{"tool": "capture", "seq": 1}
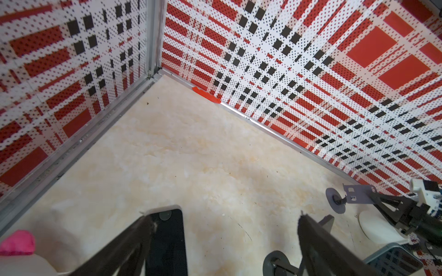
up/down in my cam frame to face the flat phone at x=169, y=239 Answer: down
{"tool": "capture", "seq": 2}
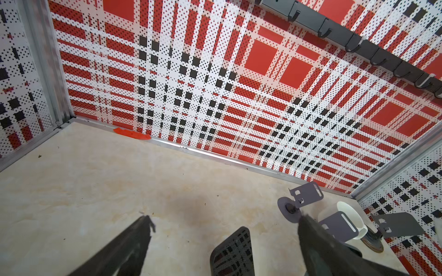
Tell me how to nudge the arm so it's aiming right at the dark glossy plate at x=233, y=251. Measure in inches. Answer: right: 0.5 inches, then down: 5.3 inches
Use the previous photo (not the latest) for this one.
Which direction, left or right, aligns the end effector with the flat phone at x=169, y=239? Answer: left
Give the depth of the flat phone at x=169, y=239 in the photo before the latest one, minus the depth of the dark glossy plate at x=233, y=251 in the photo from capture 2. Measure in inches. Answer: 3.6 inches
